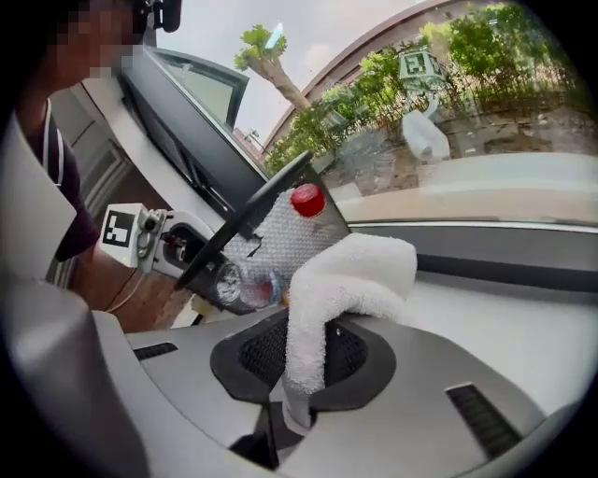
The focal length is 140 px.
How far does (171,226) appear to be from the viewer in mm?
173

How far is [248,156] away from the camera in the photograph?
41.6cm

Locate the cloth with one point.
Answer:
(350, 281)

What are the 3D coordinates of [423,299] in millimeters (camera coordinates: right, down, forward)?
(192, 97, 172)

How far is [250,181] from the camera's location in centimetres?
43.1

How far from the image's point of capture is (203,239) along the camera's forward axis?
18.8 cm

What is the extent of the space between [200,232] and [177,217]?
48 mm

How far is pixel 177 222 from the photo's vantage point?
17.7 cm

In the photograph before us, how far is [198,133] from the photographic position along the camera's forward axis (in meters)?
0.321

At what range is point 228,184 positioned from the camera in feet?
1.295

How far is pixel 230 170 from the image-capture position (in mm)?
393

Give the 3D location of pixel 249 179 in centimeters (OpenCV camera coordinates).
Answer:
(-17.5, -19.1, 42.7)
